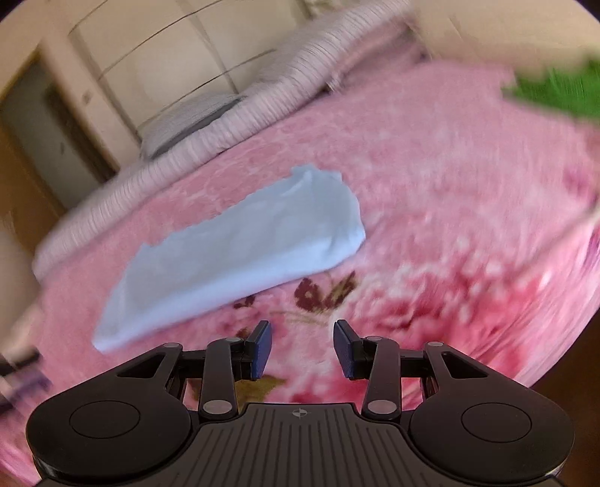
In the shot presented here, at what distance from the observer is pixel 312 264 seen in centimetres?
29.3

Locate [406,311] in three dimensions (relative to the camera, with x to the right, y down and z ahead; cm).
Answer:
(9.5, 4.2, 22.7)

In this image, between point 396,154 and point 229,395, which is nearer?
point 229,395

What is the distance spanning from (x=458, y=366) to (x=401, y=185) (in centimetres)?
32.9

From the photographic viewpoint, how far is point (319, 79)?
75.6 cm

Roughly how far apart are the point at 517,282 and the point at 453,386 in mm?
199

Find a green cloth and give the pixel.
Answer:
(563, 89)

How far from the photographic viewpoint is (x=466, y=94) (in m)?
0.476

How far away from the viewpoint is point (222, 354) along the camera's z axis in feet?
0.274

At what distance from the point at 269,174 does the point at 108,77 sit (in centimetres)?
204.3

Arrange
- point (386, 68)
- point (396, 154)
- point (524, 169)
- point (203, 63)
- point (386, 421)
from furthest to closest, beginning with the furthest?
point (203, 63) → point (386, 68) → point (396, 154) → point (524, 169) → point (386, 421)

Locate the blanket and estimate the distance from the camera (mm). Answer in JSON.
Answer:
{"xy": [450, 187], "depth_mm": 313}

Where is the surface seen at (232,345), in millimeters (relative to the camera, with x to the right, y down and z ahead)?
(-22, 29, 93)

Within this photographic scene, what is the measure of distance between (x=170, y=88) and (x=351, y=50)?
156.4 cm

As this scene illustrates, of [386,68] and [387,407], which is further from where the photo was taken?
[386,68]

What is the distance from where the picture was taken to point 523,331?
0.530ft

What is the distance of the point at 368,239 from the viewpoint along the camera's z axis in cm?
31.2

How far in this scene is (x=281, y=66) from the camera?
0.770m

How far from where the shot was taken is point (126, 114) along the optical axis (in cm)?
169.1
